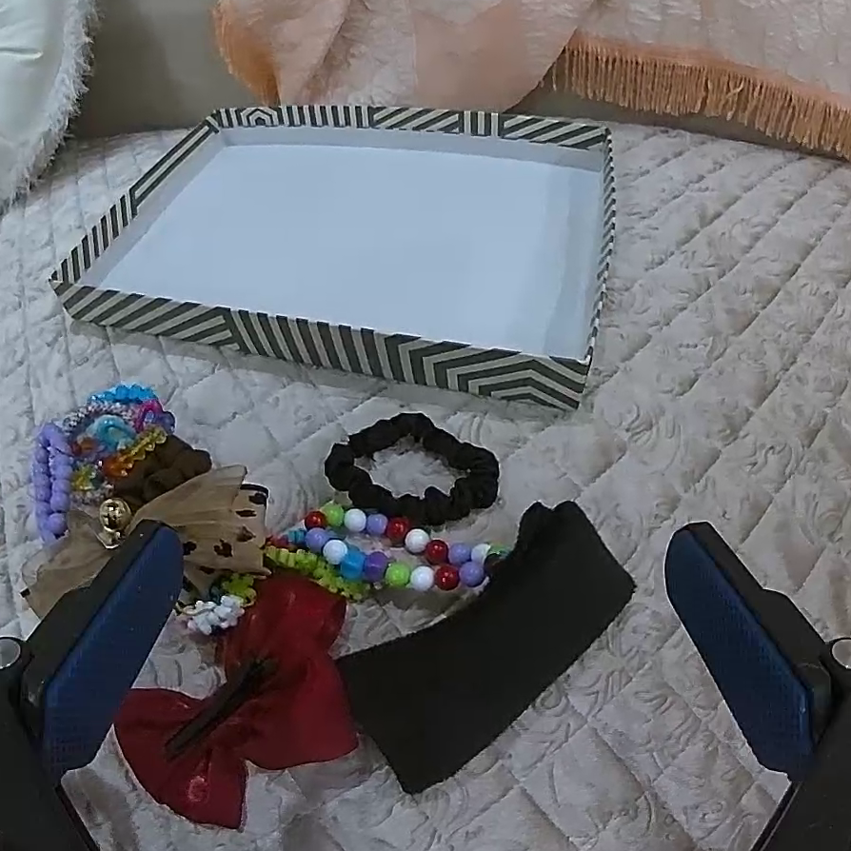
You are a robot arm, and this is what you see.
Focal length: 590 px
Operator: In image coordinates where y increases downward, which object has the smaller y value: the black scrunchie or the red bow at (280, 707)?
Robot: The black scrunchie.
Operator: Sorting the red bow and the black scrunchie by pixel row counted from the top, smallest first, which ends up first in the list: the red bow or the black scrunchie?
Robot: The black scrunchie.
Operator: Wedging a spacer between the black scrunchie and the red bow, should it be placed just left or right of the red bow in the image?
Robot: Right.
Operator: If this were one lens of a stereo pair, which would show the larger disparity between left and right images: the black scrunchie or the red bow?
Robot: The red bow.
Operator: If the red bow were stacked directly on top of the black scrunchie, which way would the red bow have to shift sideways in the image: left or right?
Robot: Right.
